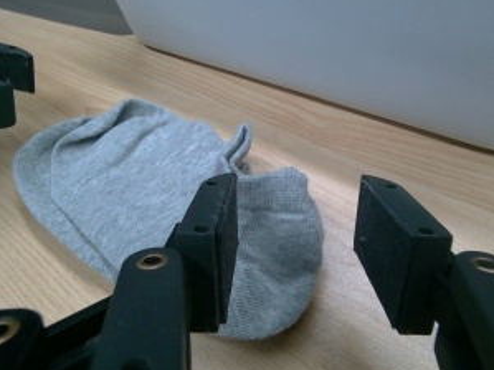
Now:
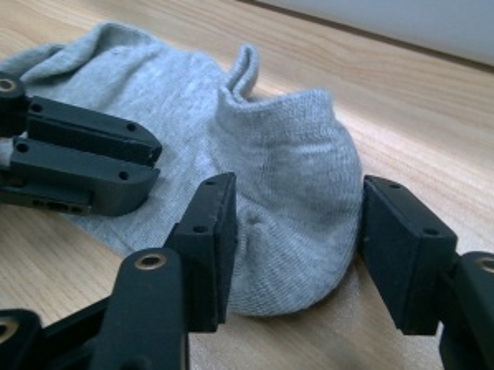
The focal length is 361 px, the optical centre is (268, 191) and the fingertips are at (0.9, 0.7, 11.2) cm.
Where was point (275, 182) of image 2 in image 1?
[253, 239]
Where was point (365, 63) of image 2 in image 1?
[331, 129]
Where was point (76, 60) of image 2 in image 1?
[101, 126]
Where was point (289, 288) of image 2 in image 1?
[251, 318]
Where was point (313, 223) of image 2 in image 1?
[279, 277]
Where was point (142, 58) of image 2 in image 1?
[154, 125]
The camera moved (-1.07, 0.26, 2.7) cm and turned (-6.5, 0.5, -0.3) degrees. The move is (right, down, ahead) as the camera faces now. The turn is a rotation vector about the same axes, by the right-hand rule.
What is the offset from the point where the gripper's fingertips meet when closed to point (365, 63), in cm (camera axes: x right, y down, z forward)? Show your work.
Match in image 1: (331, 129)
Lens distortion: small
Without the rotation = (331, 129) rotated by (6.5, -0.5, 0.3) degrees = (330, 86)
Shift in x = 330 - 365 = -35 px
Pixels from centre = 330 - 268 = 62 px
Depth = (focal length * move right - pixels from centre * move ahead) / shift = (361 * (-1.07) - 62 * 2.7) / (-35) = (-386.27 - 167.4) / (-35) = -553.67 / (-35) = 15.8 cm
Right of the camera = (x - centre x) * depth / focal length = (365 - 268) * 15.8 / 361 = 4.2 cm
Down from the camera = (y - centre y) * depth / focal length = (63 - 191) * 15.8 / 361 = -5.6 cm
From the fingertips = (right, down, depth) - fingertips = (4.2, -5.6, 15.8) - (0.9, 0.7, 11.2) = (3.3, -6.3, 4.6) cm
Is that point where the fingertips would close? no
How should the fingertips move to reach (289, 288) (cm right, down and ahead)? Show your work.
Match in image 1: (251, 318)
Lens distortion: small
Without the rotation = (251, 318) rotated by (6.5, -0.5, 0.3) degrees = (248, 274)
Shift in x = 248 - 289 = -41 px
Pixels from centre = 248 - 268 = -20 px
Depth = (focal length * move right - pixels from centre * move ahead) / shift = (361 * (-1.07) - (-20) * 2.7) / (-41) = (-386.27 - (-54)) / (-41) = -332.27 / (-41) = 8.1 cm
Right of the camera = (x - centre x) * depth / focal length = (289 - 268) * 8.1 / 361 = 0.5 cm
Down from the camera = (y - centre y) * depth / focal length = (288 - 191) * 8.1 / 361 = 2.2 cm
From the fingertips = (right, down, depth) - fingertips = (0.5, 2.2, 8.1) - (0.9, 0.7, 11.2) = (-0.4, 1.5, -3.1) cm
Is that point where the fingertips would close? maybe
